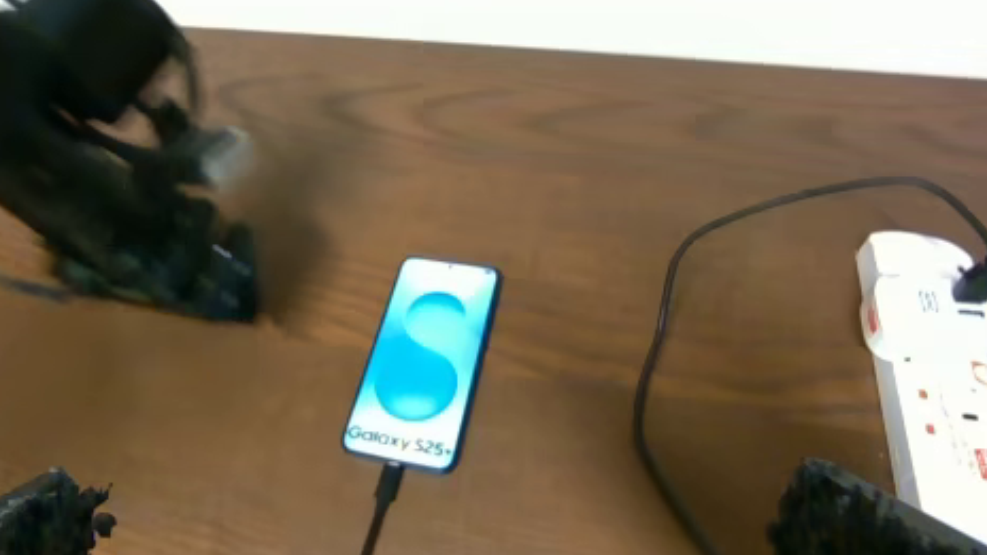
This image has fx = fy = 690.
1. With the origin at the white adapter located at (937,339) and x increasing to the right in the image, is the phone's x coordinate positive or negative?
negative
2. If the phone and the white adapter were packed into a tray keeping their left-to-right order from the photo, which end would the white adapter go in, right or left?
right
